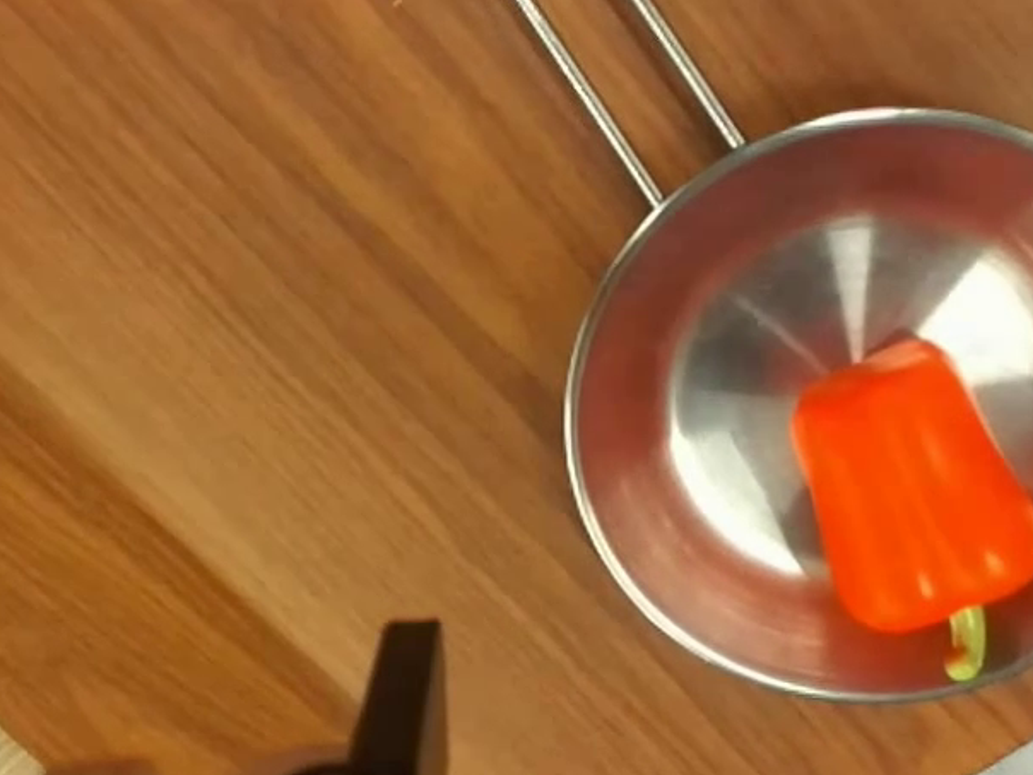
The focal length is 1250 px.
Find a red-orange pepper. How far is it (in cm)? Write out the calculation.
Location: (927, 512)
Endpoints: (845, 368), (967, 612)
Size in pixels = √((967 - 845)² + (612 - 368)²) = 273 px
Real size ≈ 6.0 cm
Distance = focal length · real size / size in pixels = 1250 · 6.0 / 273 = 27.5 cm
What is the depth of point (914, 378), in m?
0.271
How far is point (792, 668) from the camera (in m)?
0.313
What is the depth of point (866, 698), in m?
0.304
